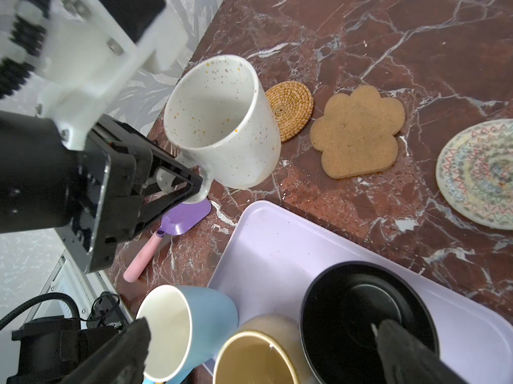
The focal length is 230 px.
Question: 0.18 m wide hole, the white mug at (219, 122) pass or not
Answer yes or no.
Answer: Yes

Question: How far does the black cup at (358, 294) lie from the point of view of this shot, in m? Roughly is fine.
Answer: 0.25 m

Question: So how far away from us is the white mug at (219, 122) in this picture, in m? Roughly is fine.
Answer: 0.26 m

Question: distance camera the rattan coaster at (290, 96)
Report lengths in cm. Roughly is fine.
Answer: 37 cm

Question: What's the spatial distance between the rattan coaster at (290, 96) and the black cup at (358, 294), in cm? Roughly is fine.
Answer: 29 cm

